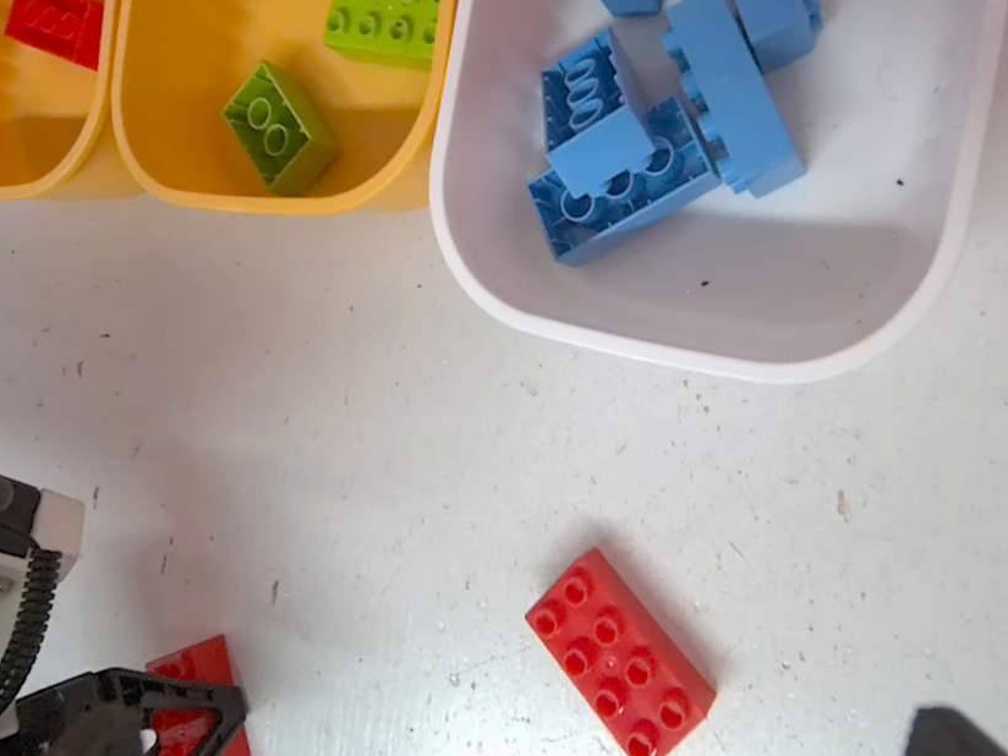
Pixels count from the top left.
If the camera photo were rotated 360 degrees, which side of the red lego @ (x=619, y=658) would the small lime green brick @ (x=278, y=122) appear on: left or right? -> Left.
If you cut out the small lime green brick @ (x=278, y=122) and the red lego @ (x=619, y=658) and pasted them in a row reversing their left-to-right order, which would be leftmost, the red lego @ (x=619, y=658) or the small lime green brick @ (x=278, y=122)? -> The red lego.
